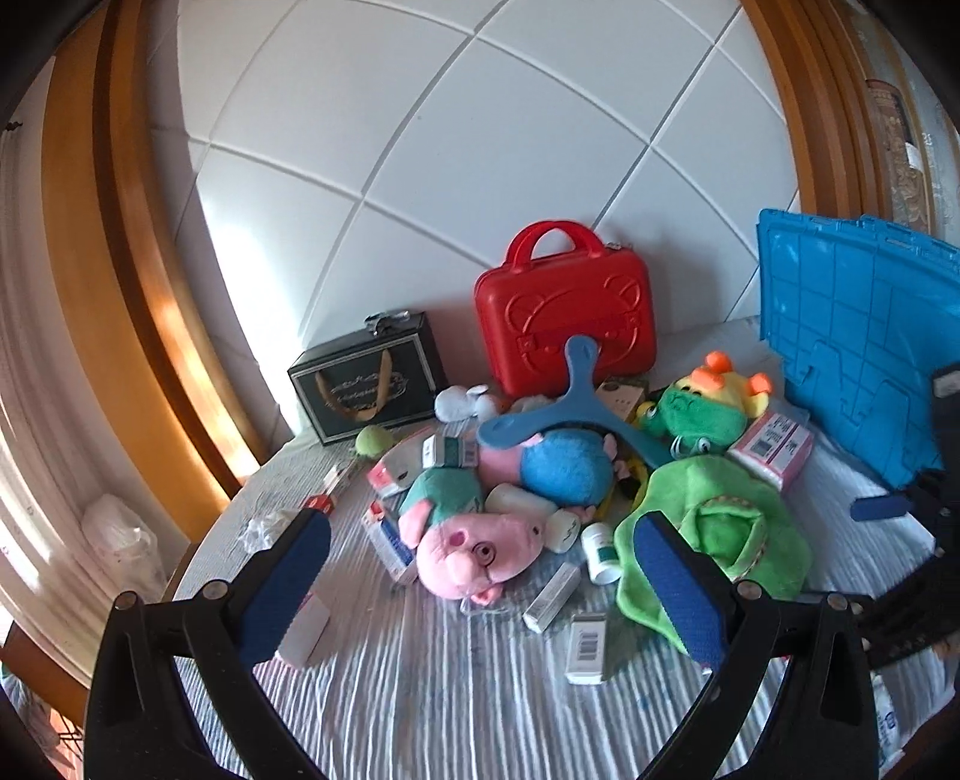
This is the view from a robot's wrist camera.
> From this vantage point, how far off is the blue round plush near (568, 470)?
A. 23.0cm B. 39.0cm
B
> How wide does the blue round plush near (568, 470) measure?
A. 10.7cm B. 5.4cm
A
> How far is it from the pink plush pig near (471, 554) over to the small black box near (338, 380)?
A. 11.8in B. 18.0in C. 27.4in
B
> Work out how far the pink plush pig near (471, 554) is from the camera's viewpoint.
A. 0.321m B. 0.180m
A
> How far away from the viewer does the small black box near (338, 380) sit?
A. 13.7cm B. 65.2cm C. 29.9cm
B
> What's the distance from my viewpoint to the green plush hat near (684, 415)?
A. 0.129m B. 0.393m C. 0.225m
B
